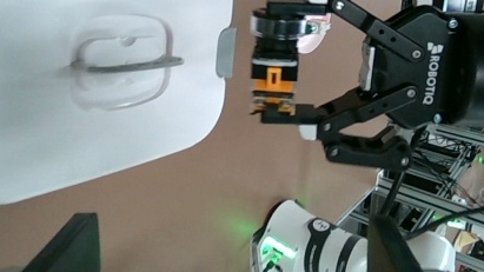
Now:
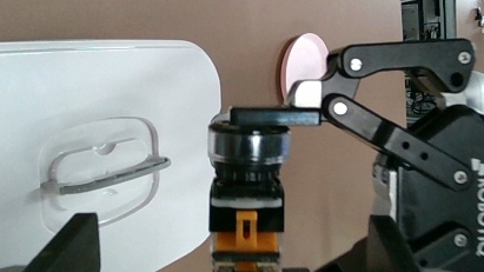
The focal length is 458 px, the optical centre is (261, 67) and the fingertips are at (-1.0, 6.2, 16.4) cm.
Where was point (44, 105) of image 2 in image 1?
out of view
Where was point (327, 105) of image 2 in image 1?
[331, 2]
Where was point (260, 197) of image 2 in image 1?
[283, 59]
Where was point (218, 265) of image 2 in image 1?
[255, 98]
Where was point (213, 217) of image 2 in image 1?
[253, 70]
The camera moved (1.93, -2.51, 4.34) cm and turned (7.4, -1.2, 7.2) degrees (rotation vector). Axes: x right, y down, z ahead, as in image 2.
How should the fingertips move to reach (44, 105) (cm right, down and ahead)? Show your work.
Same point in image 1: out of view, so can't triangulate
Estimated depth: about 37.0 cm
Right of the camera: about -17.7 cm
Down from the camera: about 3.1 cm
From the fingertips = (right, down, depth) - fingertips = (-17.7, 3.1, 37.0) - (-1.0, 6.2, 16.4) = (-16.7, -3.1, 20.6) cm
If I closed now, would that point be between the fingertips? no
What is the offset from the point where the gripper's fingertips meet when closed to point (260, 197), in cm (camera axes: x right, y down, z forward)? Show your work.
Same point in image 1: (283, 59)
Lens distortion: small
Corrected for the turn = (283, 59) rotated by (-7.4, 1.2, -7.2) degrees = (295, 115)
Parallax in y = 115 - 197 = -82 px
Pixels from centre = 115 - 67 = 48 px
Depth = (focal length * move down - pixels from centre * move ahead) / parallax = (458 * (-2.51) - 48 * 4.34) / (-82) = (-1149.58 - 208.32) / (-82) = -1357.9 / (-82) = 16.6 cm
Right of the camera = (x - centre x) * depth / focal length = (260 - 261) * 16.6 / 458 = 0.0 cm
Down from the camera = (y - centre y) * depth / focal length = (197 - 67) * 16.6 / 458 = 4.7 cm
From the fingertips = (right, down, depth) - fingertips = (0.0, 4.7, 16.6) - (-1.0, 6.2, 16.4) = (1.0, -1.5, 0.2) cm
If I closed now, would that point be between the fingertips? maybe
